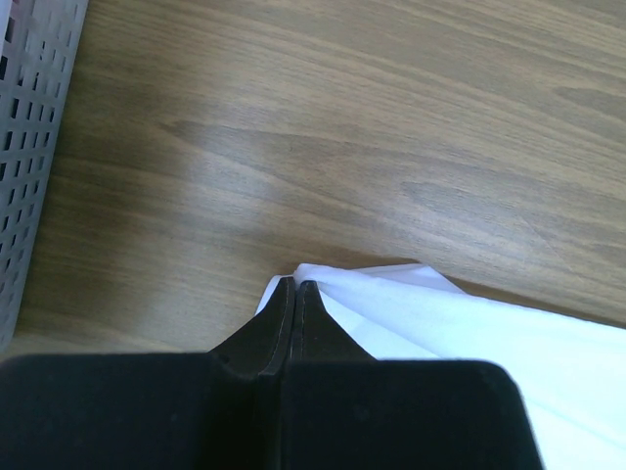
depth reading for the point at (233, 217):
193 millimetres.
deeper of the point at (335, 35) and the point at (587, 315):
The point at (587, 315).
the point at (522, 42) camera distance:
189 millimetres.
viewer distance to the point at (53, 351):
198 millimetres.
